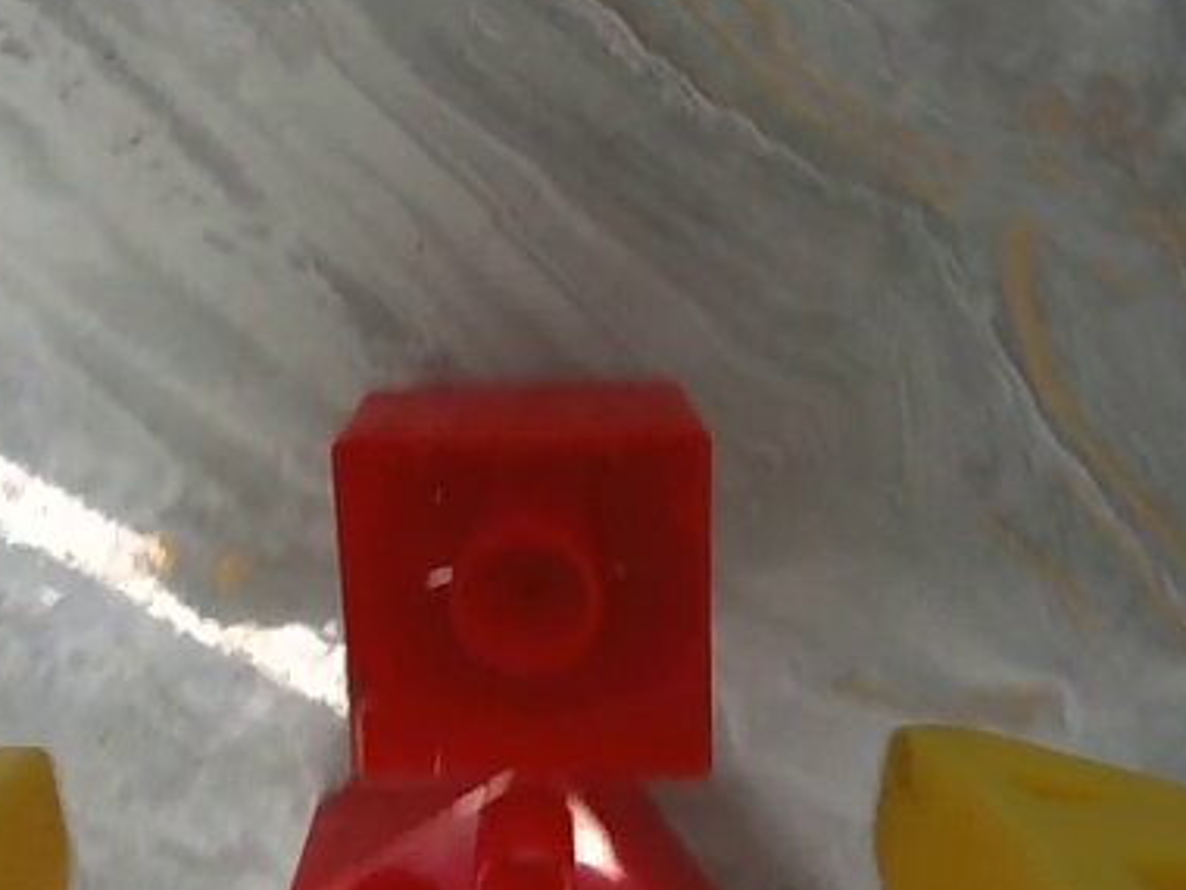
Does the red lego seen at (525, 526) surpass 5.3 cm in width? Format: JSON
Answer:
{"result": false}
